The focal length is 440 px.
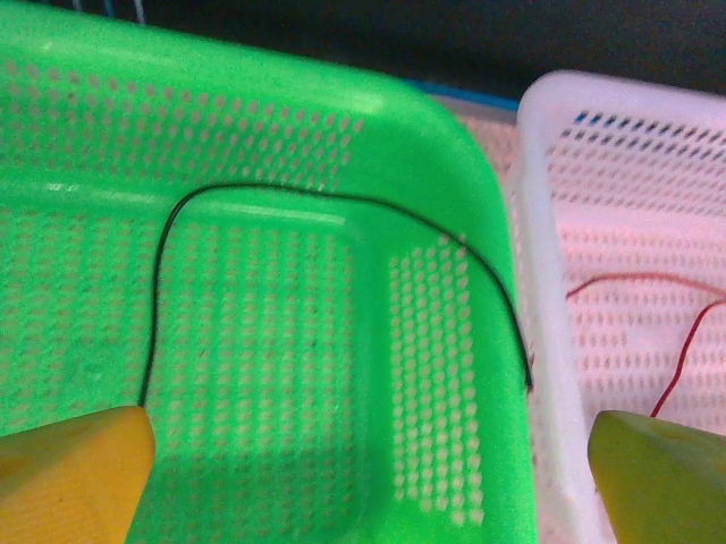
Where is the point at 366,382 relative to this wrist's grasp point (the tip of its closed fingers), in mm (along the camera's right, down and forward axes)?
(1, 31, 167)

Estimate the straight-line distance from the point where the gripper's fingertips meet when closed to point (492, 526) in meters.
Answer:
0.120

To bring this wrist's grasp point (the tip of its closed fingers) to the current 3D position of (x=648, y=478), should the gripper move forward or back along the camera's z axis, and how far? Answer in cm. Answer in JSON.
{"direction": "back", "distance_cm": 1.8}

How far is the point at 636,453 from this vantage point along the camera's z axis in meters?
0.078

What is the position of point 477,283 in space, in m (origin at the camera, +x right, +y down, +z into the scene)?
(0.052, 0.006, 0.203)

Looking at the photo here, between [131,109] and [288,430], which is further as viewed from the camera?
[288,430]

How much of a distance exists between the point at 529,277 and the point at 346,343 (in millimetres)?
114

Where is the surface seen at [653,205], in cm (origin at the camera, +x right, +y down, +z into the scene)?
(23.1, -5.2, 34.6)

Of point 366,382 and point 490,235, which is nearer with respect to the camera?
point 490,235

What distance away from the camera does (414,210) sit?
0.784 ft

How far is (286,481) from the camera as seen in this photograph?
0.236 meters

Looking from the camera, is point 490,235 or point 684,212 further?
point 684,212

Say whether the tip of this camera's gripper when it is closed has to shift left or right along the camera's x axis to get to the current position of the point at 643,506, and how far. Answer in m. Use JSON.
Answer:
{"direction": "right", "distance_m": 0.048}

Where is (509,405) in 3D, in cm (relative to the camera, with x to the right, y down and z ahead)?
(6.1, 5.6, 18.3)

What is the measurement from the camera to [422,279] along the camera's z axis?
0.238 metres

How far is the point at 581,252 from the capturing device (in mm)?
328

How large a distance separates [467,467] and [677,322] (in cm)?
25.0

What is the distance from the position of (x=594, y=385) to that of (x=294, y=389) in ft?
0.683

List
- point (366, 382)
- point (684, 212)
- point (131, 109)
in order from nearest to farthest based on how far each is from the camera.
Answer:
point (131, 109) < point (366, 382) < point (684, 212)

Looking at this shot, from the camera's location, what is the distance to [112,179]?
234mm

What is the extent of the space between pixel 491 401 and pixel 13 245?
0.248 m

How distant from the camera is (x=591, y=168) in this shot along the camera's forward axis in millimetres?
301

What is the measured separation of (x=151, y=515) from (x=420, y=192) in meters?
0.210

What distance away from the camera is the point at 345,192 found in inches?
10.09

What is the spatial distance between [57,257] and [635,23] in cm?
38.7

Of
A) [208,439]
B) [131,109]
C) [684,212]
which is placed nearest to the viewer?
[131,109]

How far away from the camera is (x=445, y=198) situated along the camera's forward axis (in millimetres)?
220
